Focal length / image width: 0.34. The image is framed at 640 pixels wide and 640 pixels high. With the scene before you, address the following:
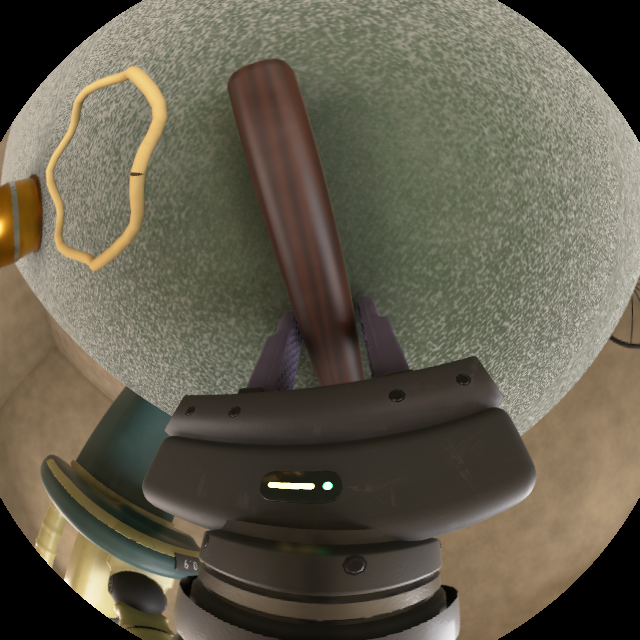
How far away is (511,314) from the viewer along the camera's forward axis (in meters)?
0.15

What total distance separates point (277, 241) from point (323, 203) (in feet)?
0.09

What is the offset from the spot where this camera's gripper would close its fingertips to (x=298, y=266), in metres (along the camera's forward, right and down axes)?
(-0.053, -0.016, -0.023)

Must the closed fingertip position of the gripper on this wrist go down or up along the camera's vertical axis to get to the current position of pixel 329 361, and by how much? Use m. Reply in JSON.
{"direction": "down", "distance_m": 0.027}

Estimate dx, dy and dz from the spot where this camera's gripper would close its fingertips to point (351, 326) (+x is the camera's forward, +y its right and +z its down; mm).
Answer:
(-30, 11, 6)

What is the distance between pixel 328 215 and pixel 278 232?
0.02 meters

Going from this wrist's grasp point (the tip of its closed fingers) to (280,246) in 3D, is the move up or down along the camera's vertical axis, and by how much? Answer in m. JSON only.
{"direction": "up", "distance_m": 0.031}

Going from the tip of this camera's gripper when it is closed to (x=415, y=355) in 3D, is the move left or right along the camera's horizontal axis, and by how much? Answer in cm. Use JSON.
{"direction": "right", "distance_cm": 7.7}

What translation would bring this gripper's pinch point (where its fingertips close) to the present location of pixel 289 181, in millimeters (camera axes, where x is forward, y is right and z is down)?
(-73, -19, -56)

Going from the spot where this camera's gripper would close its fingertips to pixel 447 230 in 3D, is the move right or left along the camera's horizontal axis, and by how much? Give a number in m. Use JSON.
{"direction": "right", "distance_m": 0.081}

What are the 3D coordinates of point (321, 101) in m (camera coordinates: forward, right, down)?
(0.088, 0.001, -0.134)

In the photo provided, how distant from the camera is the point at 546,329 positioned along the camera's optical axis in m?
0.16

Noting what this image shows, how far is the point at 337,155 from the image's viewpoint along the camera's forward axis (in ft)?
0.35

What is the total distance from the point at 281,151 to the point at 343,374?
127mm

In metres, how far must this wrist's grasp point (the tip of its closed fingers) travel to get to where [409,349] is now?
0.08

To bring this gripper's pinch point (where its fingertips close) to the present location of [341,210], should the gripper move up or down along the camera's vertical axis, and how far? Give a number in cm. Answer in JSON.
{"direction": "up", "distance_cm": 6.6}

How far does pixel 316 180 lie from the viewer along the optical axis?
3.22 inches

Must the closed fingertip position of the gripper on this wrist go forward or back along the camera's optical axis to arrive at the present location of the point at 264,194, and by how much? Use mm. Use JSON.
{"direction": "back", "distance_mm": 70}

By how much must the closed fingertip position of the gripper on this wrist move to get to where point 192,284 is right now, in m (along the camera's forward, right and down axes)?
(0.001, -0.108, -0.026)

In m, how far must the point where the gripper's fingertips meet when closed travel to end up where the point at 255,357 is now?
0.08
